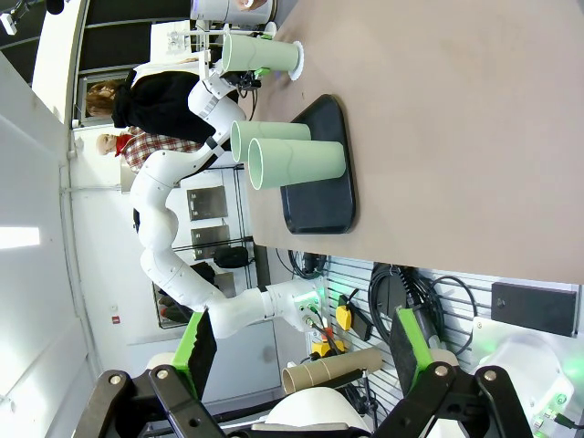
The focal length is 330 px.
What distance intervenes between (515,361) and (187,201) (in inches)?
171.34

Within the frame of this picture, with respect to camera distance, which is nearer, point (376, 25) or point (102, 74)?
point (376, 25)

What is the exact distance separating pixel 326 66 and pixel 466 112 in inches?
13.69

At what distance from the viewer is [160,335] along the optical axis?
419.3cm

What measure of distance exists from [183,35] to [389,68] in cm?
309.9

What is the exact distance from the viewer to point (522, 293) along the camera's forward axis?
1.300 feet

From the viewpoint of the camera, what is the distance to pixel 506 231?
29.5cm

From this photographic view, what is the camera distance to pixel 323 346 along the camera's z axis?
96.4 centimetres

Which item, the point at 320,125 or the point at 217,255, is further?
the point at 217,255

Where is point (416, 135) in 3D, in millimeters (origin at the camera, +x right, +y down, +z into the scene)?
(164, -123, 403)

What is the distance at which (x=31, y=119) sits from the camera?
8.068ft

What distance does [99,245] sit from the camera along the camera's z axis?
3840 mm

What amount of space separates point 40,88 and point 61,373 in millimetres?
3432

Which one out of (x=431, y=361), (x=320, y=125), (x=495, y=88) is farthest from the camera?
(x=320, y=125)

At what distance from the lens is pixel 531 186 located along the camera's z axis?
0.260 meters

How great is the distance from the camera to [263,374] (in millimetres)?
4501

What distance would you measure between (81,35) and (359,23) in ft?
15.726

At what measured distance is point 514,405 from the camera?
0.074m

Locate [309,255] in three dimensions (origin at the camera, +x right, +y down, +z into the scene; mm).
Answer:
(57, 83, 1055)

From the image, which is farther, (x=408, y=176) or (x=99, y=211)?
(x=99, y=211)

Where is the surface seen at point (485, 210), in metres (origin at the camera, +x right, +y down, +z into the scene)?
(0.211, -0.021, 0.318)

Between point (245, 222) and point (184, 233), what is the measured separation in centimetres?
86.2

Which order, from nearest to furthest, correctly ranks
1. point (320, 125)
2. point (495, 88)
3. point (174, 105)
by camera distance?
point (495, 88)
point (320, 125)
point (174, 105)
